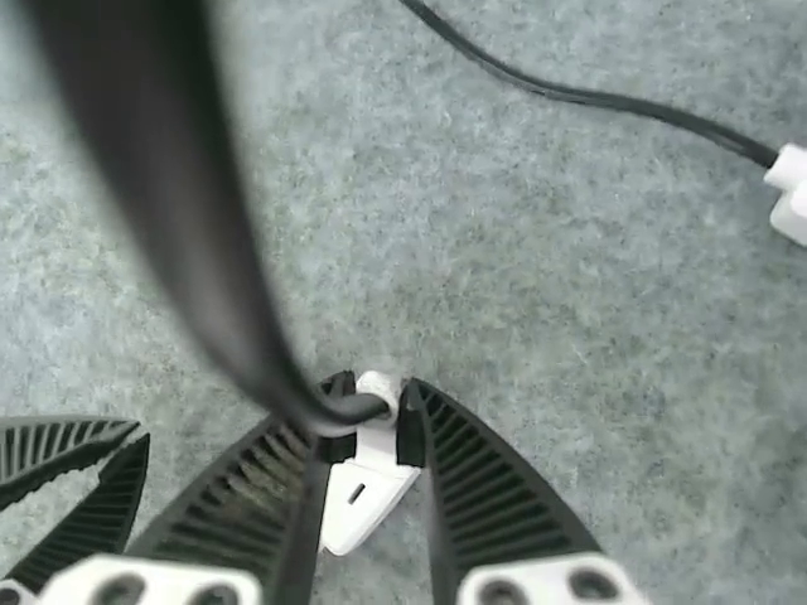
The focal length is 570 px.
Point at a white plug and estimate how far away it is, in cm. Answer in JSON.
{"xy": [786, 175], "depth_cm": 15.7}
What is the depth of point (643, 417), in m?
0.167
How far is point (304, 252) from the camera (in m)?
0.200
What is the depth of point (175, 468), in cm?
19.8
